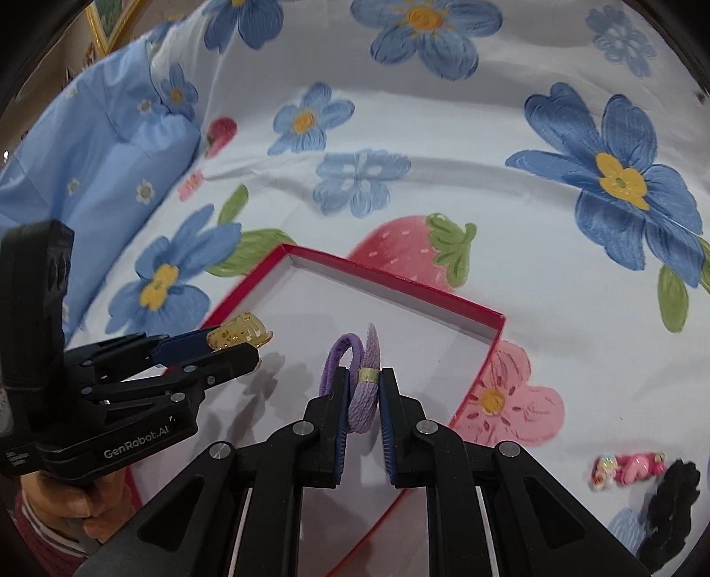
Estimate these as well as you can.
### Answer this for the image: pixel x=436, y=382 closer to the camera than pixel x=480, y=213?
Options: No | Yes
Yes

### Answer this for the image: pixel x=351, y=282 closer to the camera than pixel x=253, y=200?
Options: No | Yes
Yes

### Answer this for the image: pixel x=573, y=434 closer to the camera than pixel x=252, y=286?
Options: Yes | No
Yes

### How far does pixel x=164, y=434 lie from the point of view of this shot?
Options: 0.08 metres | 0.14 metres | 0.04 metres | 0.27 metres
0.08 metres

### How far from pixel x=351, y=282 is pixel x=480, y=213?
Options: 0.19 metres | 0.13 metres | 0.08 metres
0.13 metres

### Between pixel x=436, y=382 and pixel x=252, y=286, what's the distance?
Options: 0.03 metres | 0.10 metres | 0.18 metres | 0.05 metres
0.18 metres

